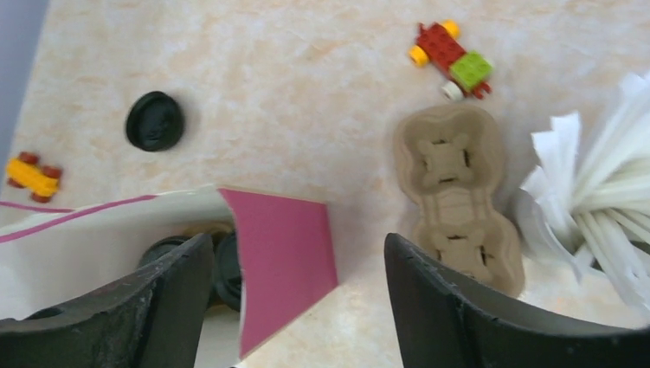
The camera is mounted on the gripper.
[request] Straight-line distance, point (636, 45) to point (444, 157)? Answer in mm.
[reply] 245 mm.
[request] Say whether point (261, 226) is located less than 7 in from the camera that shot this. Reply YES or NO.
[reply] NO.
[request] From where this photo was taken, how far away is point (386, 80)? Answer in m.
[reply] 0.499 m.
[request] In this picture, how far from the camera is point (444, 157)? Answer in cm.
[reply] 43.3 cm.
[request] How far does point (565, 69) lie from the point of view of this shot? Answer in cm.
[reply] 44.6 cm.
